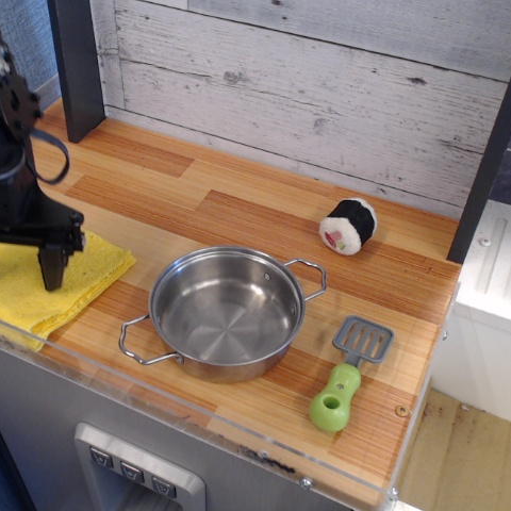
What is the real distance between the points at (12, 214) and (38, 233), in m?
0.031
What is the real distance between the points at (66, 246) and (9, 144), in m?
0.085
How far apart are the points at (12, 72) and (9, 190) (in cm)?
7.5
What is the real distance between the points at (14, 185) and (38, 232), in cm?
4.8
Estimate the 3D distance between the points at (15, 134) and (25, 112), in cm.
1.6
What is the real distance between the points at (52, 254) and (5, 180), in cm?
6.7
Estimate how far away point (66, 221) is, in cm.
40.8
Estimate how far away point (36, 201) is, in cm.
41.6
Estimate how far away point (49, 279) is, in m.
0.440
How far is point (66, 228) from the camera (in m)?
0.423
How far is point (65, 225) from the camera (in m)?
0.407
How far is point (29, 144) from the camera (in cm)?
40.5
